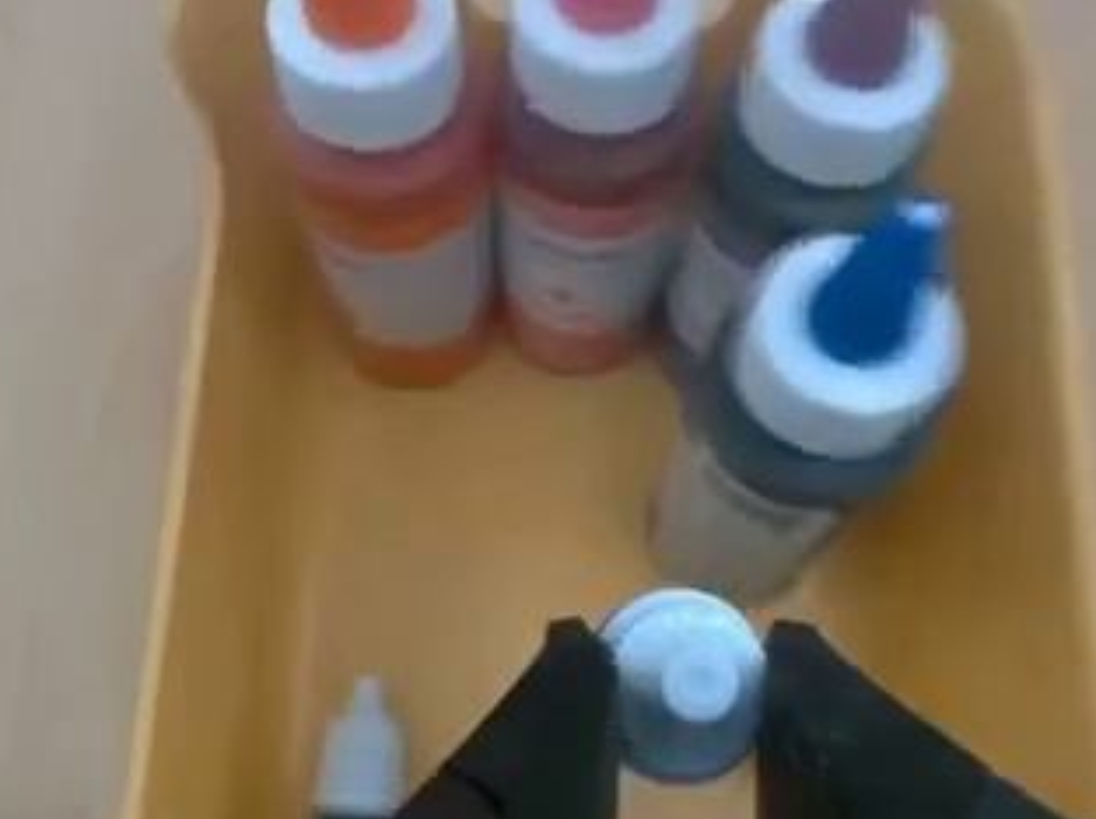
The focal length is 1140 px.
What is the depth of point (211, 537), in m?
0.20
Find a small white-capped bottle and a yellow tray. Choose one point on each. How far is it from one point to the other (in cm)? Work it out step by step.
Small white-capped bottle: at (677, 670), depth ≈ 9.9 cm
Yellow tray: at (236, 547), depth ≈ 21.2 cm
Offset in the image plane ≈ 7.2 cm
Depth offset = 21.2 − 9.9 = 11.3 cm
Total distance = √(offset in the image plane² + depth offset²) = √(7.2² + 11.3²) = 13.4 cm
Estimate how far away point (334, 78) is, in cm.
15.9
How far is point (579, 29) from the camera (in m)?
0.16
